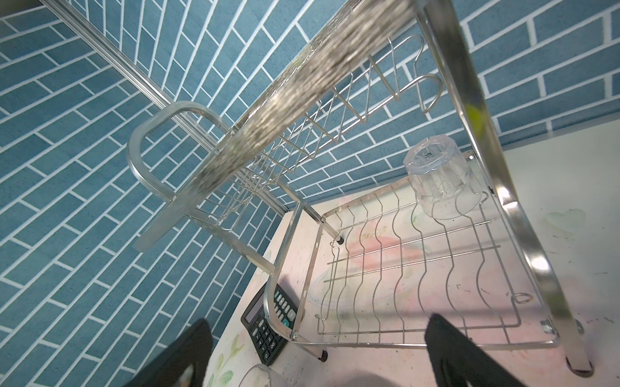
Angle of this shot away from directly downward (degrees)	66
